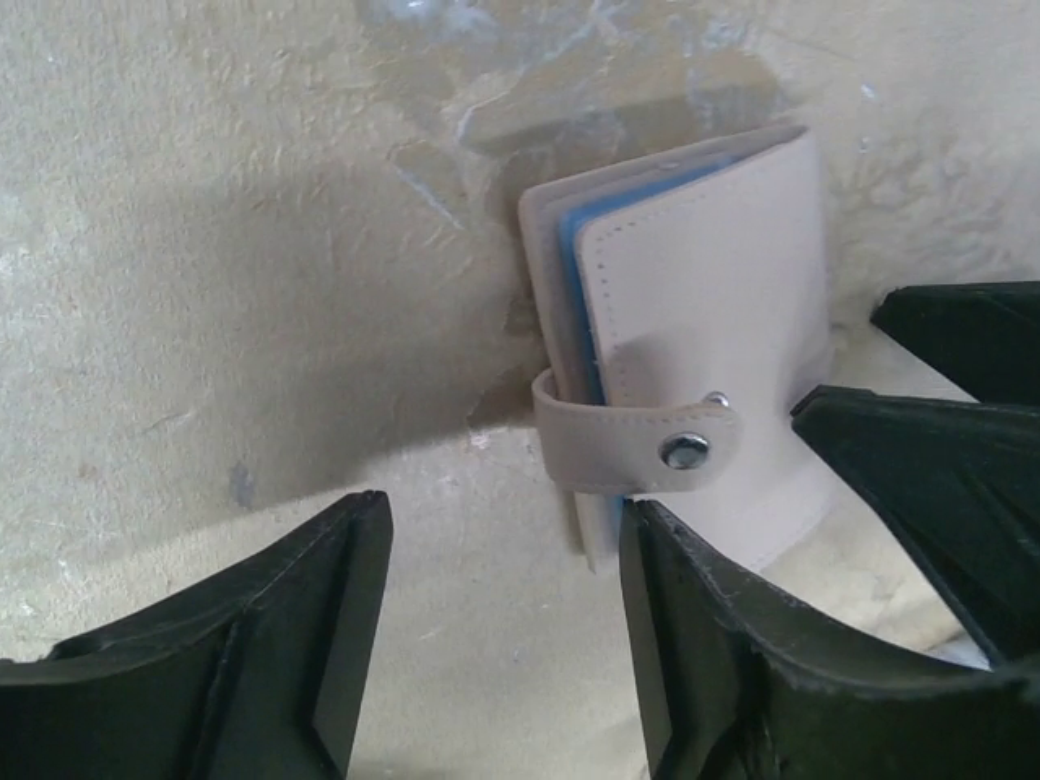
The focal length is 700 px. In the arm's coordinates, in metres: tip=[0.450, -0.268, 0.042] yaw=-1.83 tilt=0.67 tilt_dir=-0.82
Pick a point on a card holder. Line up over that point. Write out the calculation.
Card holder: pixel (675, 242)
Where the gripper would land: (465, 464)
Offset right in the image ≈ 0.036 m
Offset up in the image ≈ 0.054 m
Image right, in the arm's axes = (cos(yaw), sin(yaw)) = (cos(-1.83), sin(-1.83)) = (-0.256, -0.967)
Image up, in the arm's axes = (-sin(yaw), cos(yaw)) = (0.967, -0.256)
Move = offset right × image right + offset up × image up = 0.036 × (-0.256, -0.967) + 0.054 × (0.967, -0.256) = (0.043, -0.049) m
New position = tip + move = (0.450, -0.268) + (0.043, -0.049) = (0.493, -0.317) m
Length of the move = √(0.043² + (-0.049)²) = 0.065 m
Lined up before the move (within 0.02 m)? 0.065 ≥ 0.02, so no
